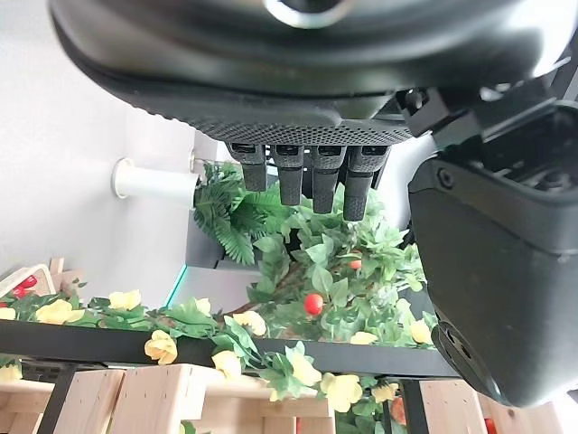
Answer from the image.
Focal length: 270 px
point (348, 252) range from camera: 1.128m
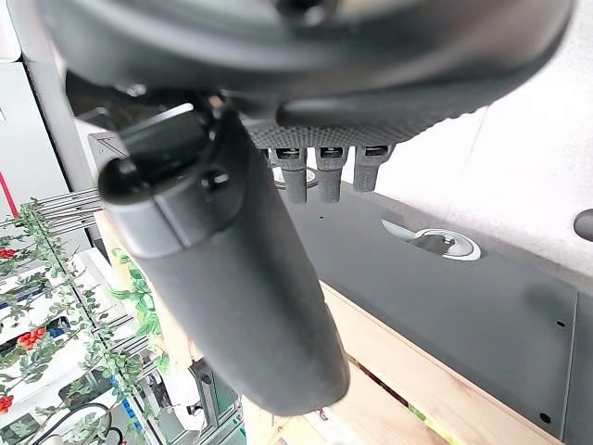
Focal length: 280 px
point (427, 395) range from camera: 0.340m
